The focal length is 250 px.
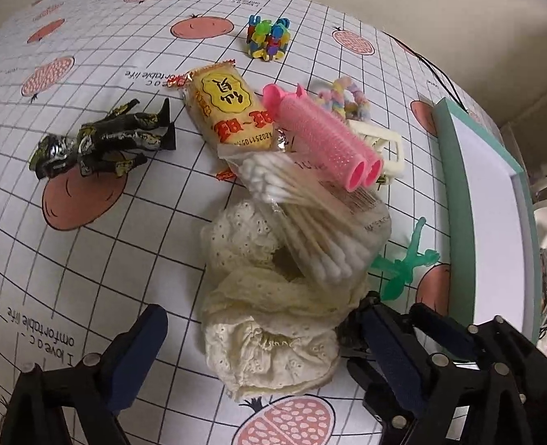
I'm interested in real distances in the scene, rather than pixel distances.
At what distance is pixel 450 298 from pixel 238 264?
18.6 cm

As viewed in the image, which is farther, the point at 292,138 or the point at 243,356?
the point at 292,138

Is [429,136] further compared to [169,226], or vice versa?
[429,136]

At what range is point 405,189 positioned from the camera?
19.7 centimetres

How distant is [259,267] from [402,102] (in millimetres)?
260

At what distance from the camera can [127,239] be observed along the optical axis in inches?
5.16

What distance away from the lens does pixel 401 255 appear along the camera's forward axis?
17.4 cm

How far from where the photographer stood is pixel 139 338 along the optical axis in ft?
0.246

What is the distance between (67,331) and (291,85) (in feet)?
0.839

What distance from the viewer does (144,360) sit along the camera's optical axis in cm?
7.5

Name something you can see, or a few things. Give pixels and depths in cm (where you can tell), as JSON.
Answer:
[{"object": "glossy yellow snack packet", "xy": [228, 109], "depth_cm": 14.6}, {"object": "crumpled cream eyelet-lace cloth", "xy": [265, 317]}]

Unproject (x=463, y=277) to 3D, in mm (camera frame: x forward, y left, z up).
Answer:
(165, -161, -43)

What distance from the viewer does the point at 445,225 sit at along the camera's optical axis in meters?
0.199

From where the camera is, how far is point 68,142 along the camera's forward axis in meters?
0.111

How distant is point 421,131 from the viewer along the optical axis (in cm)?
23.6

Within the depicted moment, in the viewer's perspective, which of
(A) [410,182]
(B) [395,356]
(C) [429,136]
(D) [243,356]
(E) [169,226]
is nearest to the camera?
(B) [395,356]

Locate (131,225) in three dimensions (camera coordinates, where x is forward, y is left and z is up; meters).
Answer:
(0.134, 0.085, -0.001)

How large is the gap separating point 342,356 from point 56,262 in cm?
19.2
